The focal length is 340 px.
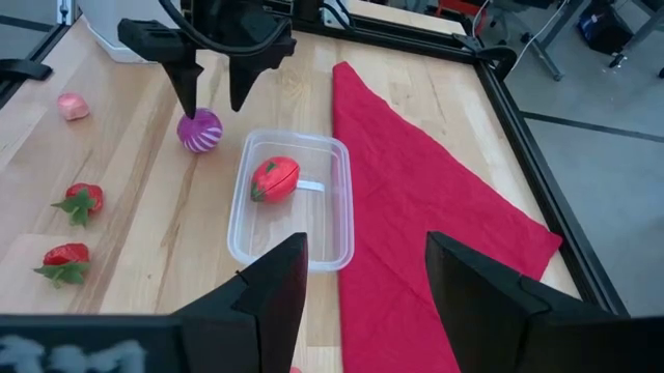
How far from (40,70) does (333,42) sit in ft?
1.499

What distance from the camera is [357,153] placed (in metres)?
0.473

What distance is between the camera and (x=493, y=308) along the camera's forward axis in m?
0.068

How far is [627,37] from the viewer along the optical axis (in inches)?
122.94

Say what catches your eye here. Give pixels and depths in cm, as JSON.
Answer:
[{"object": "red cloth", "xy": [436, 177], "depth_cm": 48.2}]

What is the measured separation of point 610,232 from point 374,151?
197.1 cm

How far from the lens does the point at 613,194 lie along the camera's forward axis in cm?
199.9

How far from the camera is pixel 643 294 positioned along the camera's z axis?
5.217ft

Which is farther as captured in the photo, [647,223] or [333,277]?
[647,223]

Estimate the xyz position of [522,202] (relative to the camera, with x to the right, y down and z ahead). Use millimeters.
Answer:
(281, 20, 494)

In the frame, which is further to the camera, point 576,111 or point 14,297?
point 576,111

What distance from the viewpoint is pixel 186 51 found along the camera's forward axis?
0.307 meters

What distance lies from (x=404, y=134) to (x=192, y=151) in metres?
0.307

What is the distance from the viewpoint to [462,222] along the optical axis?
0.444 meters

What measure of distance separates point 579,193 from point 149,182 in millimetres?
2266

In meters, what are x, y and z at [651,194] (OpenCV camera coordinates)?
(1.994, 0.033, 2.080)

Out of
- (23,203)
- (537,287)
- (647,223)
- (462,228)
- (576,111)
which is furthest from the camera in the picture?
(576,111)

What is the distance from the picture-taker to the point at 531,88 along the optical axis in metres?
2.548
